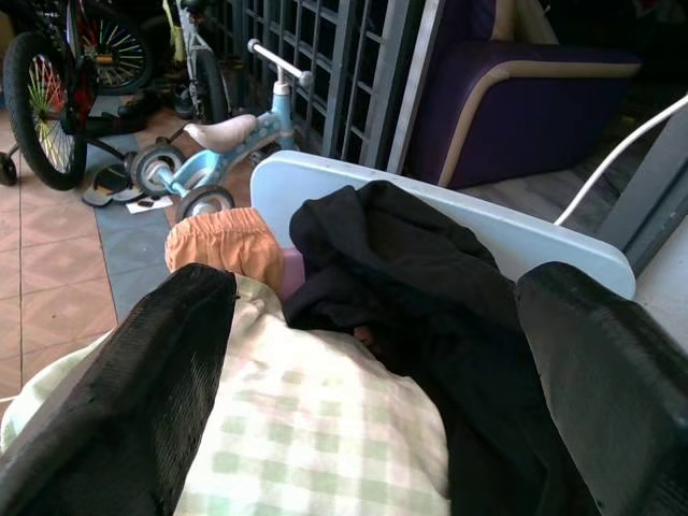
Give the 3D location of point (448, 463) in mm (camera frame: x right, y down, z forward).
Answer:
(66, 131, 272)

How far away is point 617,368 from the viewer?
66 millimetres

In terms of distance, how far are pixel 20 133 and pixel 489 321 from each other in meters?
1.265

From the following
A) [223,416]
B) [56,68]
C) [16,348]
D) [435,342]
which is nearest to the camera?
[223,416]

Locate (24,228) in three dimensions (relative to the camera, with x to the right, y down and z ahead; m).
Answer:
(-0.853, -0.066, 1.177)

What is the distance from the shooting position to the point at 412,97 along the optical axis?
3.960ft

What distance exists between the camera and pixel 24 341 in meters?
0.948

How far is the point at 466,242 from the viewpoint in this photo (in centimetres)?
34.4

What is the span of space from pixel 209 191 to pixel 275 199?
2.547 feet

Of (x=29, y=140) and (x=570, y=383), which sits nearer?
(x=570, y=383)

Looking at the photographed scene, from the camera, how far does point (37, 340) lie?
953mm

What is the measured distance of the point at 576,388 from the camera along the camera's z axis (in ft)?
0.255

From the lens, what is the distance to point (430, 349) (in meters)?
0.342

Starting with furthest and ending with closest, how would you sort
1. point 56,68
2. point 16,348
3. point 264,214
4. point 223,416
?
point 56,68, point 16,348, point 264,214, point 223,416

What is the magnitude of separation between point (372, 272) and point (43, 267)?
1093 mm

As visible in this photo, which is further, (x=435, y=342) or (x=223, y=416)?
(x=435, y=342)

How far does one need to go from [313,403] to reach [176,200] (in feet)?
3.972

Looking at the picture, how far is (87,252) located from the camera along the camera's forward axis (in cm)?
114.4

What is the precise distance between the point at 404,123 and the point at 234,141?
48.7cm

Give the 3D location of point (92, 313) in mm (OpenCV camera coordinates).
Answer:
(-579, 140, 1016)

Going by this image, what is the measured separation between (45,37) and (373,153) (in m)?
0.967

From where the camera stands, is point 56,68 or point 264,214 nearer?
point 264,214

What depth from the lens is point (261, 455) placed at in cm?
24.4
